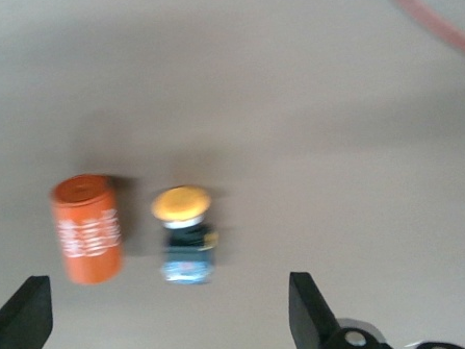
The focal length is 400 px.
From the look of it, the orange cylinder is 0.306 meters from the camera.
In the left-right direction, the orange cylinder is displaced from the claw by 0.077 meters to the left.
